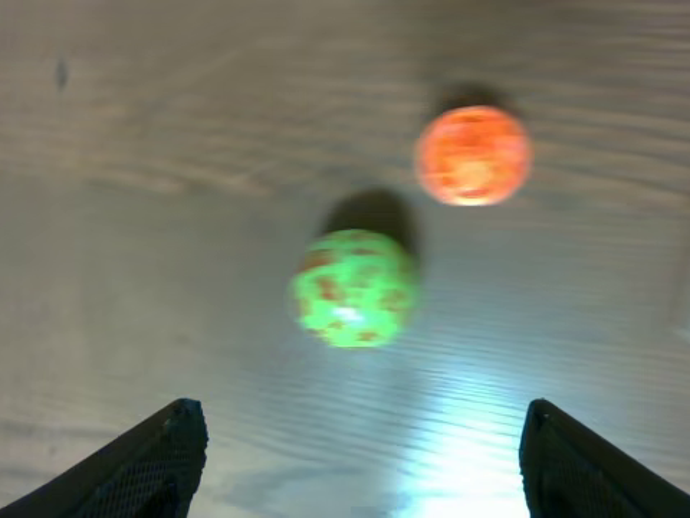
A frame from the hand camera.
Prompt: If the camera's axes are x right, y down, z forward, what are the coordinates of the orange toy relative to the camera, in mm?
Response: 63, -60, 245

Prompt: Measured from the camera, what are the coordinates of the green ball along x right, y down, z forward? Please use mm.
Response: 1, 13, 230

